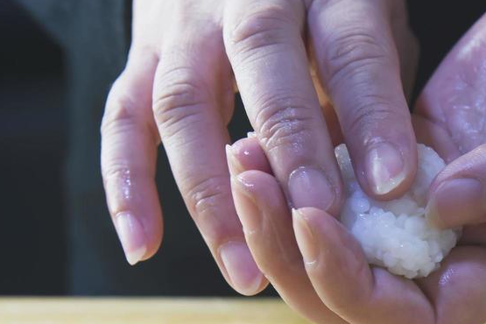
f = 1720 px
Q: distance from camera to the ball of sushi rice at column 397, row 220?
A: 18.1 in
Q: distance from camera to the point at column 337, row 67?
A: 19.0 in
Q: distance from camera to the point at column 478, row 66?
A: 20.6 in
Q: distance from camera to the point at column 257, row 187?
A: 17.4 in
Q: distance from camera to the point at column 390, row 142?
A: 18.2 in
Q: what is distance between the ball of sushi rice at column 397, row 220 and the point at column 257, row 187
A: 1.6 in
